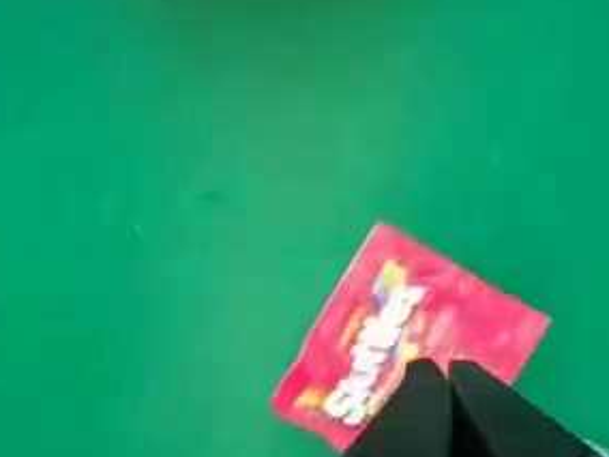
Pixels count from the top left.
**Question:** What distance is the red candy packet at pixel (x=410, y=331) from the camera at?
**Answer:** Looks like 0.262m.

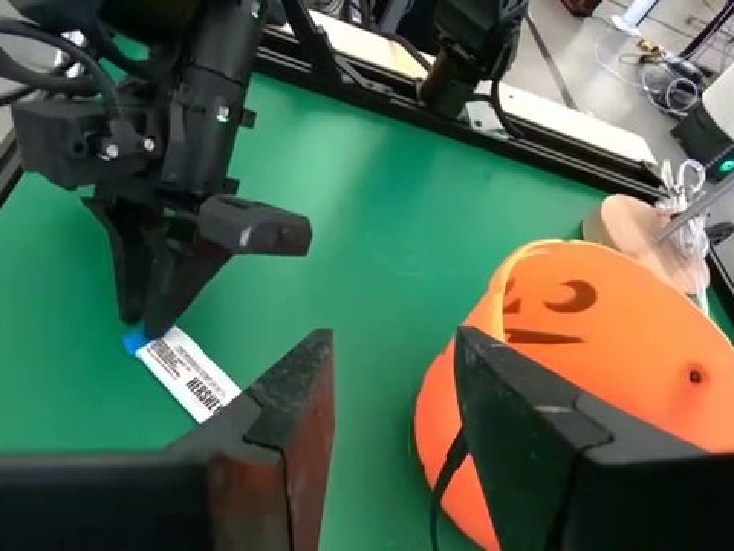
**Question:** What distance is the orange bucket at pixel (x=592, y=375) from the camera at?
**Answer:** Looks like 0.356m.

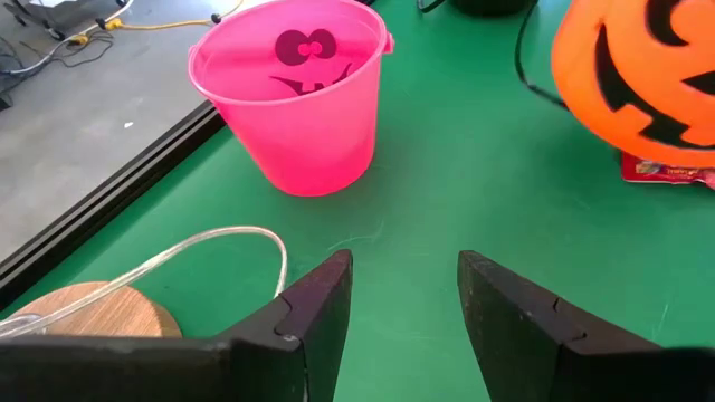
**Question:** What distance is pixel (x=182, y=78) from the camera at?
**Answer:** Looks like 2.071m.

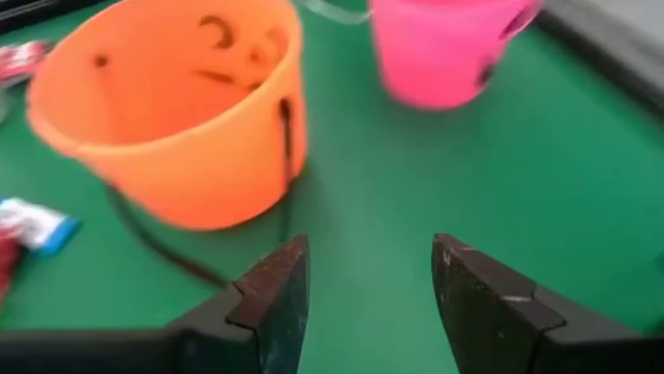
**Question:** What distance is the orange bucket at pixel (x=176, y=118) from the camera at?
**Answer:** Looks like 0.374m.

